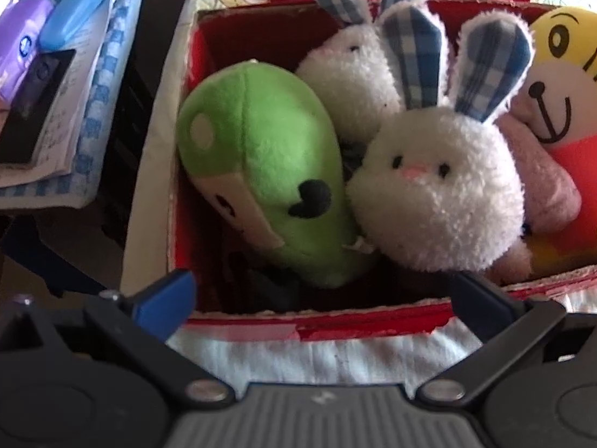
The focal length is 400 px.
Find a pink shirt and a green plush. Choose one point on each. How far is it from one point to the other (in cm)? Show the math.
Pink shirt: pixel (591, 175), depth ≈ 19.5 cm
Green plush: pixel (260, 168), depth ≈ 16.3 cm
Difference across the image ≈ 17.7 cm
Depth difference = 19.5 - 16.3 = 3.2 cm
Straight-line distance = sqrt(difference across the image^2 + depth difference^2) = sqrt(17.7^2 + 3.2^2) = 18.0 cm
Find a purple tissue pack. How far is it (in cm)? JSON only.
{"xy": [12, 48], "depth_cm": 35.5}
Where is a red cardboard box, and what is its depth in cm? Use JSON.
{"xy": [423, 316], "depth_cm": 16.1}
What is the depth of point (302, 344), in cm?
26.5
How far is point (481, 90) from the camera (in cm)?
15.7
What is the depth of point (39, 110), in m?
0.367
